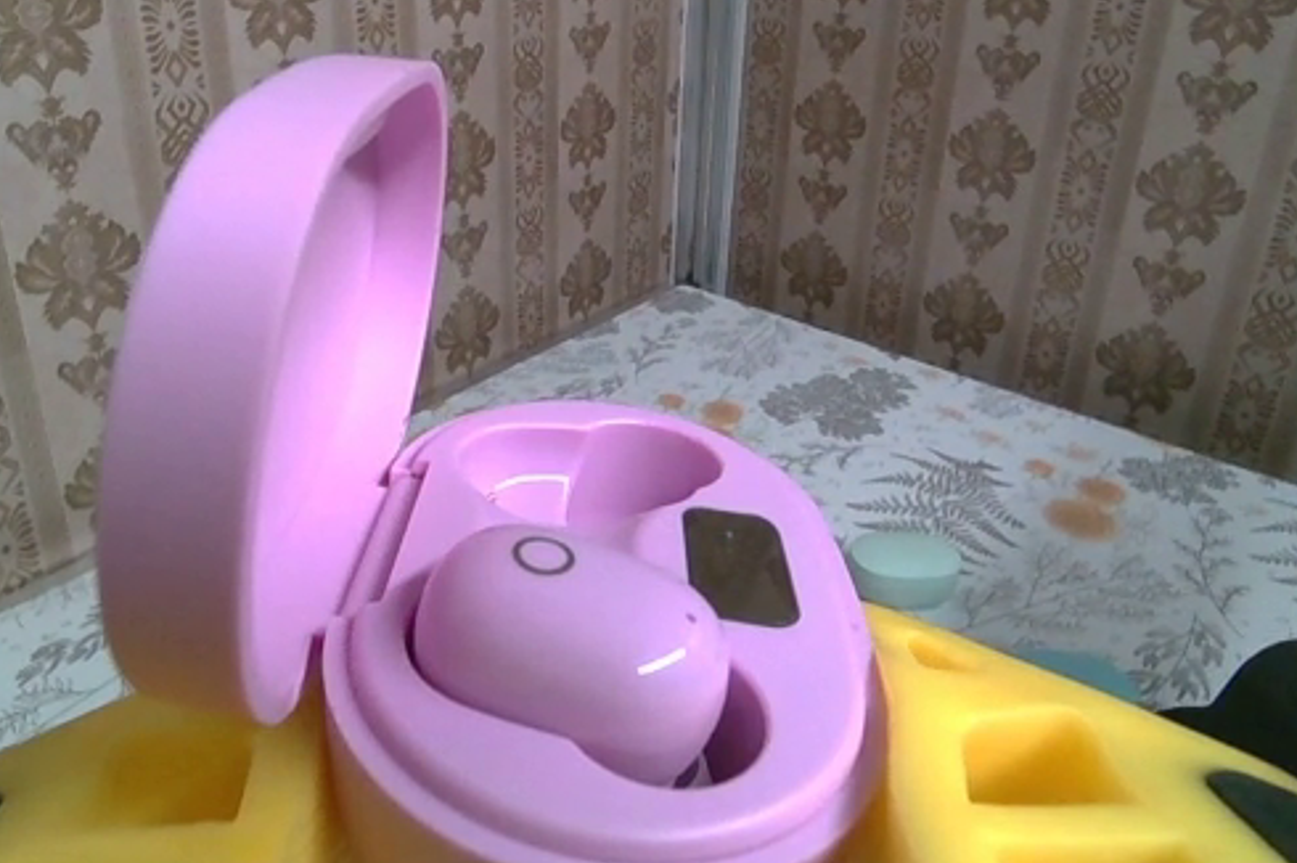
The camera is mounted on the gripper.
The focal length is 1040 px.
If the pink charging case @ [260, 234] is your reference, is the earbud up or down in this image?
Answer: down
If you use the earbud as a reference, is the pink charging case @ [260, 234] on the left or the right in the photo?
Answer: left
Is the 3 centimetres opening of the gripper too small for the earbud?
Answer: nope
